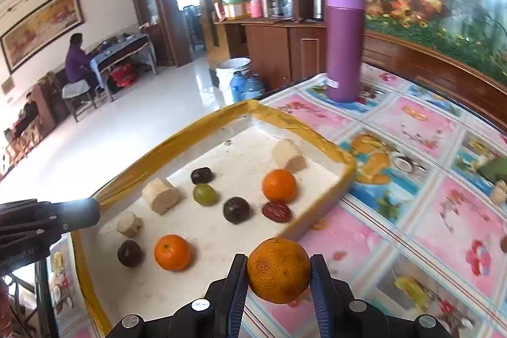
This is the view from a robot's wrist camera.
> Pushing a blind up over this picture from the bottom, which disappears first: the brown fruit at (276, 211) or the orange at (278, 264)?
The orange.
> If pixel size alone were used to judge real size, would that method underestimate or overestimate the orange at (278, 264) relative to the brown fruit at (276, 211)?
Overestimate.
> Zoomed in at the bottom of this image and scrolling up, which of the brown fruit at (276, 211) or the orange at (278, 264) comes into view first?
The orange.
